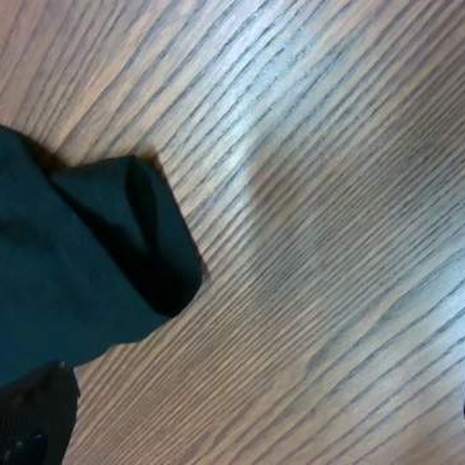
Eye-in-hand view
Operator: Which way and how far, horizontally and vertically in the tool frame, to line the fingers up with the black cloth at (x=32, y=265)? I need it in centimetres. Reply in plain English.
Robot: The in-plane displacement from the gripper axis to the black cloth at (x=32, y=265) amounts to 12.8 centimetres left and 3.8 centimetres down.
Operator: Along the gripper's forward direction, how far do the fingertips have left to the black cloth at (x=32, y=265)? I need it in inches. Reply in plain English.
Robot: The approach depth from the fingertips to the black cloth at (x=32, y=265) is about 4.8 inches.
